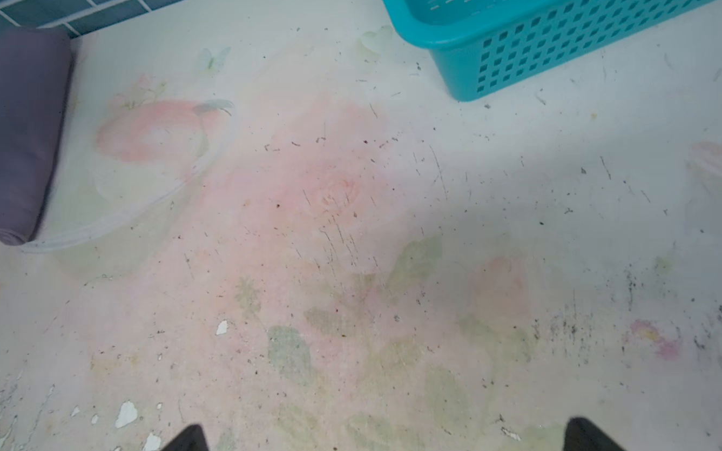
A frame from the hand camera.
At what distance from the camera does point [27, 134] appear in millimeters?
433
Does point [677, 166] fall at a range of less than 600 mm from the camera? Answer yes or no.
Yes.
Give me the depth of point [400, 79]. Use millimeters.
336
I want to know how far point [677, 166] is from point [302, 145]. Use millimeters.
293
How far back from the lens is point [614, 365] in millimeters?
218
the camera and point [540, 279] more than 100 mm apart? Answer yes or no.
Yes.
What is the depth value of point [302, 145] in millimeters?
343
